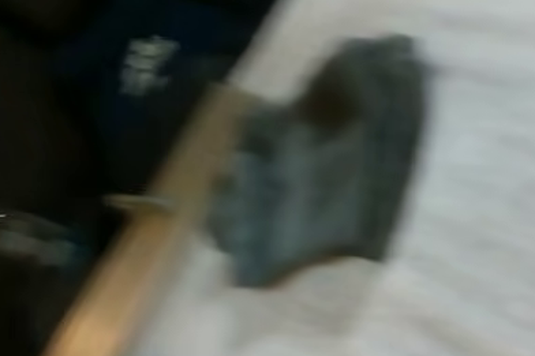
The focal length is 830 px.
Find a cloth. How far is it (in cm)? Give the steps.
Location: (322, 162)
Edge pixels: (287, 271), (353, 42)
Size in pixels = √((353 − 287)² + (271 − 42)²) = 238 px
True size ≈ 17.0 cm
Depth = focal length × true size ÷ size in pixels = 830 × 17.0 ÷ 238 = 59.3 cm
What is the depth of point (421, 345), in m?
0.473
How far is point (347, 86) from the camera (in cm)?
56.2
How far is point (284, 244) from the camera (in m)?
0.568
